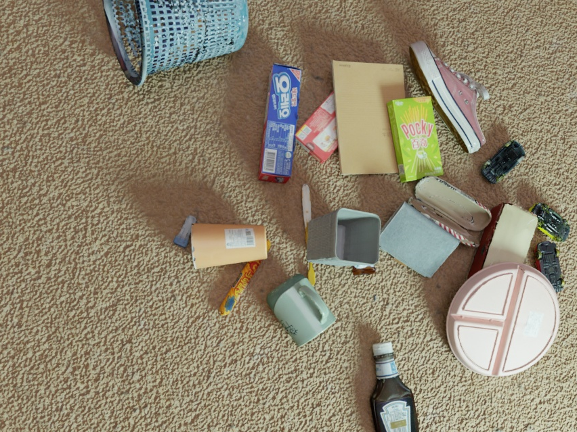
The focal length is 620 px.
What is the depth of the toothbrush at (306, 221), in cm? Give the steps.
Edges: (305, 183), (311, 283)
Real size parallel to the image plane ≈ 18.4 cm
Size in pixels = √((311 − 305)² + (283 − 183)²) = 100 px
Distance from the camera = focal length × real size ÷ size in pixels = 620 × 18.4 ÷ 100 = 114.1 cm
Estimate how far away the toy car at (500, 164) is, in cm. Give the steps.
Edges: (485, 178), (521, 145)
Real size parallel to the image plane ≈ 10.0 cm
Size in pixels = √((521 − 485)² + (178 − 145)²) = 49 px
Distance from the camera = focal length × real size ÷ size in pixels = 620 × 10.0 ÷ 49 = 126.5 cm
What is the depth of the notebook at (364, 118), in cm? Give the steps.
Edges: (368, 62), (372, 174)
Real size parallel to the image plane ≈ 21.1 cm
Size in pixels = √((372 − 368)² + (174 − 62)²) = 112 px
Distance from the camera = focal length × real size ÷ size in pixels = 620 × 21.1 ÷ 112 = 116.8 cm
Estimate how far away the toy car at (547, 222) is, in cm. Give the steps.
Edges: (531, 207), (567, 238)
Real size parallel to the image plane ≈ 9.7 cm
Size in pixels = √((567 − 531)² + (238 − 207)²) = 48 px
Distance from the camera = focal length × real size ÷ size in pixels = 620 × 9.7 ÷ 48 = 125.3 cm
